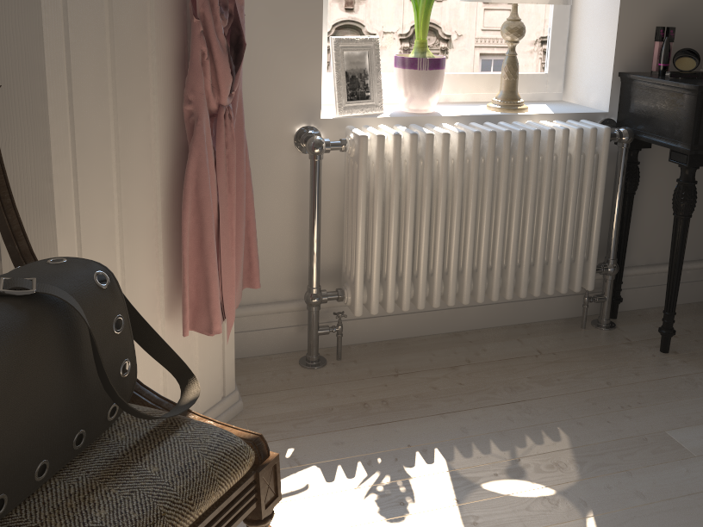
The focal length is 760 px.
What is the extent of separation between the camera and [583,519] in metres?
1.63

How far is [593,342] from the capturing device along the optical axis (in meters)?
2.40

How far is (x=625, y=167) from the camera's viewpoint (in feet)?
7.63

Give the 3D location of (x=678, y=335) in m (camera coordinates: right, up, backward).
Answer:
(1.05, -0.23, -2.46)

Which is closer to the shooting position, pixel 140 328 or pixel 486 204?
pixel 140 328

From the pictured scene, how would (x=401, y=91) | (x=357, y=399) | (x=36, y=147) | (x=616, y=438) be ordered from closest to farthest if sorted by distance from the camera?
(x=36, y=147) → (x=616, y=438) → (x=357, y=399) → (x=401, y=91)

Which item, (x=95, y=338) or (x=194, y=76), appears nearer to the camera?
(x=95, y=338)

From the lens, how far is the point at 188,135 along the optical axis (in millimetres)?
1561

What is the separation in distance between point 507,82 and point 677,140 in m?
0.53

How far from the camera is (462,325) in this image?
8.04 feet

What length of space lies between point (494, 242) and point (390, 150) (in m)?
0.44

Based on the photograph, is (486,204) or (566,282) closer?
(486,204)

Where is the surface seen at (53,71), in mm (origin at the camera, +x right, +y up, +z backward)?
(-503, 325, -1271)

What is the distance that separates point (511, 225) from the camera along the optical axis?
2214 millimetres

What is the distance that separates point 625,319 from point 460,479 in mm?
1112

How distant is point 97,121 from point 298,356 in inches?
42.5

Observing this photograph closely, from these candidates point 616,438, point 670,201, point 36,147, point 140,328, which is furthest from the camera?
point 670,201

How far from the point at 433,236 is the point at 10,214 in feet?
4.23

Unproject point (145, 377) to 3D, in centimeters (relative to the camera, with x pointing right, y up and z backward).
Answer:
(-43, -24, -165)

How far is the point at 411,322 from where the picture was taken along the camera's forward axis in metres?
2.39

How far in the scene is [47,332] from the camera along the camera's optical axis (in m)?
0.87

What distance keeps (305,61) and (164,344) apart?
116 cm

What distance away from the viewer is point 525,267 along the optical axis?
227 cm
